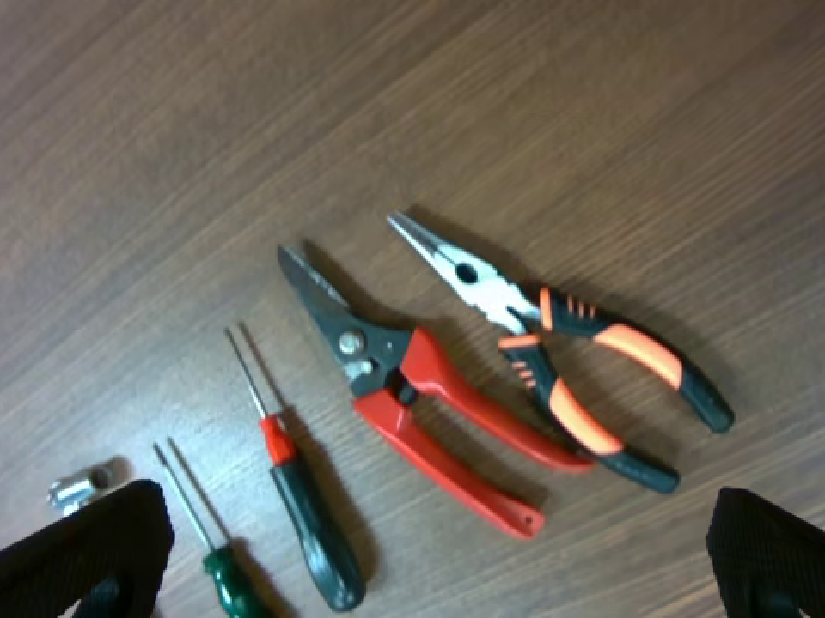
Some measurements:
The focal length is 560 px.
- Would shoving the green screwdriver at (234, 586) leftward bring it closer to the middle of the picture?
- no
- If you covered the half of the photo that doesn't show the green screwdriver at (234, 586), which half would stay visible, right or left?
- left
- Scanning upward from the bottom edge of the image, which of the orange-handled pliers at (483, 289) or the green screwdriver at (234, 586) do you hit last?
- the orange-handled pliers
